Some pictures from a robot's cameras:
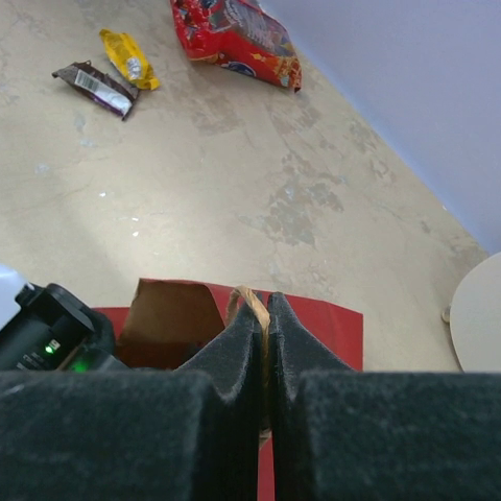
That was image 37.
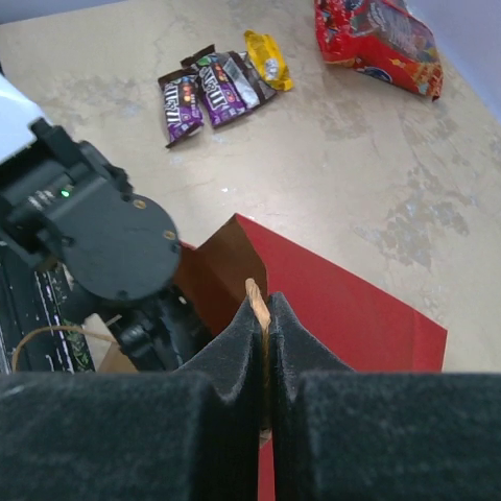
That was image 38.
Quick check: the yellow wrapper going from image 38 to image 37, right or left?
Left
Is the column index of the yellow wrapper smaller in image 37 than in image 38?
Yes
